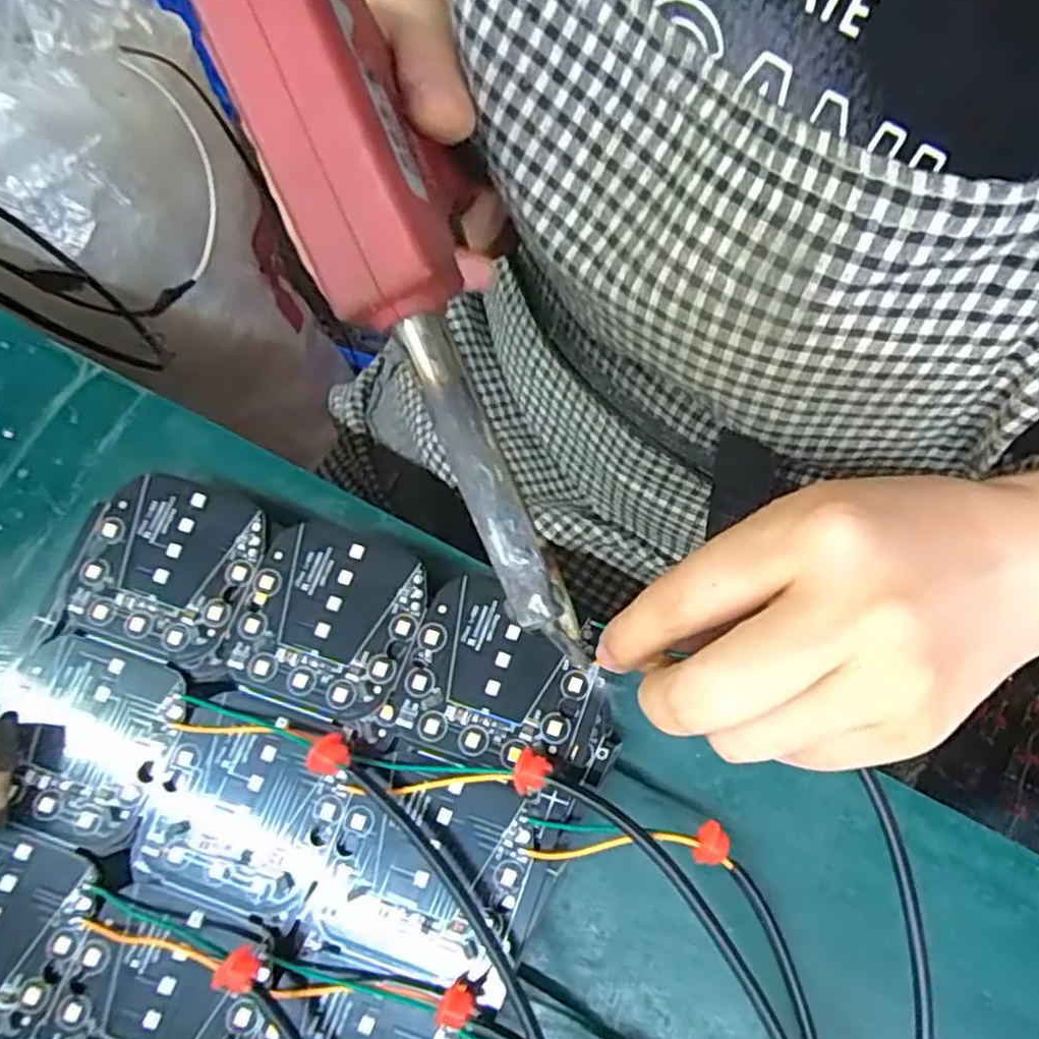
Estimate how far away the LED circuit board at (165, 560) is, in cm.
22.2
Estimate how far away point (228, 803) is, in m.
0.204
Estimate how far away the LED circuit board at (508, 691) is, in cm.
21.1
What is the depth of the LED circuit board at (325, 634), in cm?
21.7
